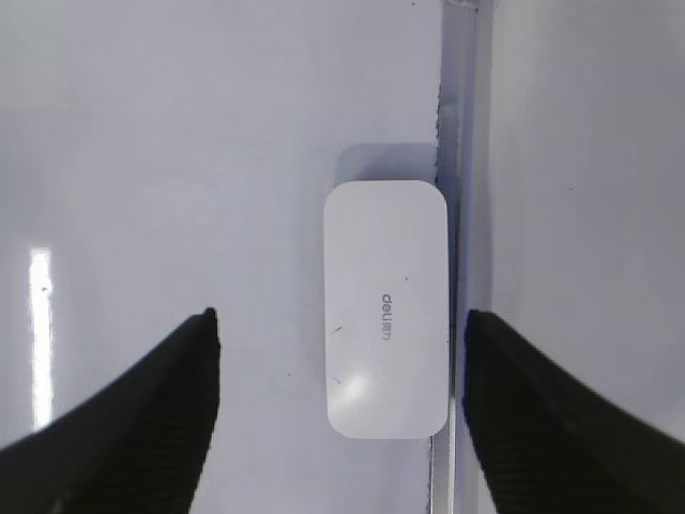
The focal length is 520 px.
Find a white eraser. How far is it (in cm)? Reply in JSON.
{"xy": [383, 227], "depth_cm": 26.0}
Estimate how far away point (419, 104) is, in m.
0.277
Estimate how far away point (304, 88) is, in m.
0.279
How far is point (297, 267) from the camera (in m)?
0.289
